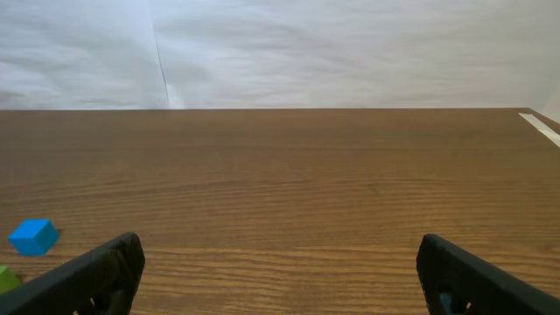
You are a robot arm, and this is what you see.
- How far does the TCP still need to travel forward to reach the level of the blue cube at column 33, row 237? Tell me briefly.
- Around 143 mm forward.
